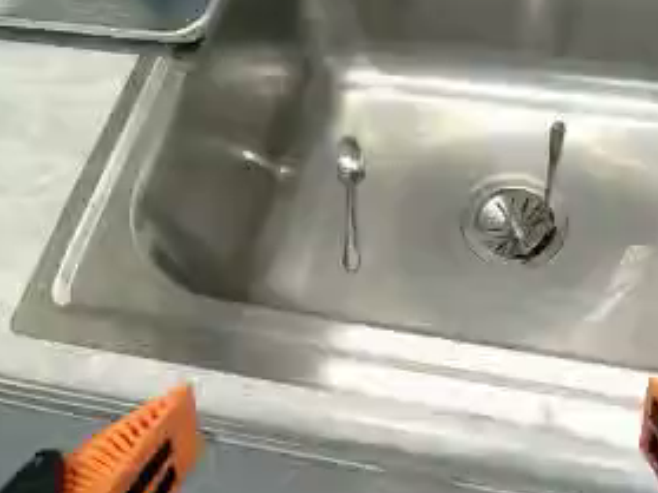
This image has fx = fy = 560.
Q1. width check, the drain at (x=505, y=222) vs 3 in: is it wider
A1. yes

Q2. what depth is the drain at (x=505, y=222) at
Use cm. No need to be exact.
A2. 62 cm

